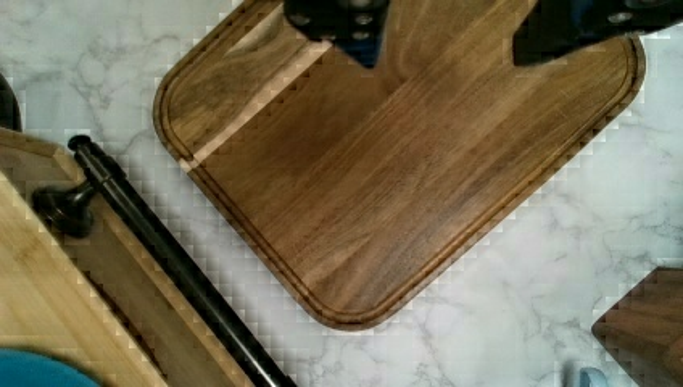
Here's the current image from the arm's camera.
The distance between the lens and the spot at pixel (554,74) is 44.8 centimeters.
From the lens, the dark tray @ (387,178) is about 44.9 centimeters away.
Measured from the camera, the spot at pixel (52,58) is 50.0 centimeters away.
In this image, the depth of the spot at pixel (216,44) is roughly 47.8 centimeters.
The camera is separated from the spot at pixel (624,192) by 45.0 centimeters.
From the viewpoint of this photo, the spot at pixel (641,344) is 36.4 centimeters away.
